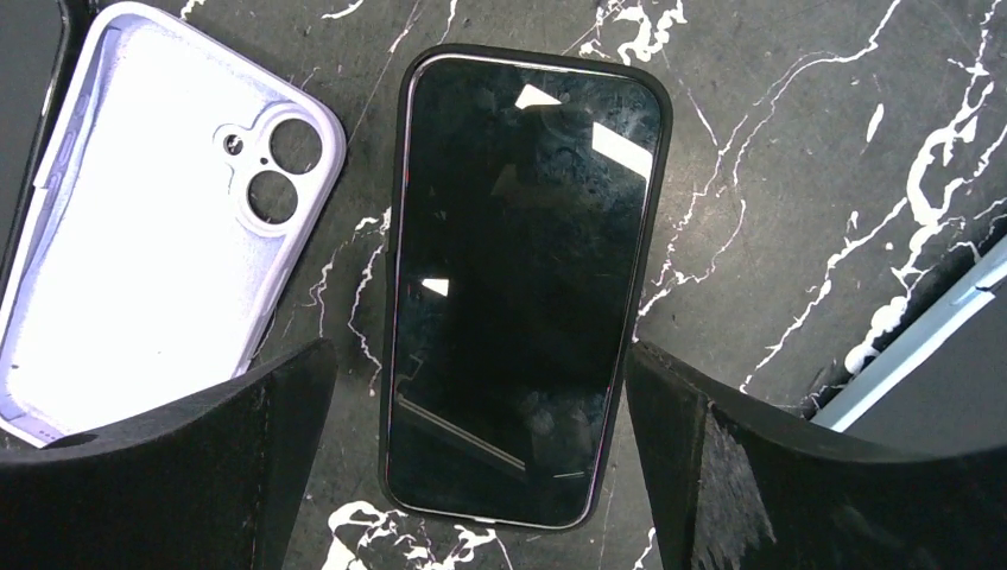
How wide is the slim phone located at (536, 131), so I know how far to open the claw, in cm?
approx. 7.4 centimetres
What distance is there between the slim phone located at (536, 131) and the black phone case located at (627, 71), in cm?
approx. 2.9 centimetres
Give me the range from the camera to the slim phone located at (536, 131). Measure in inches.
approx. 5.5 inches
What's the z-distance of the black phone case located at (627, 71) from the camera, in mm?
approx. 137 millimetres
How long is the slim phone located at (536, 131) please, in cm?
approx. 14.9 centimetres
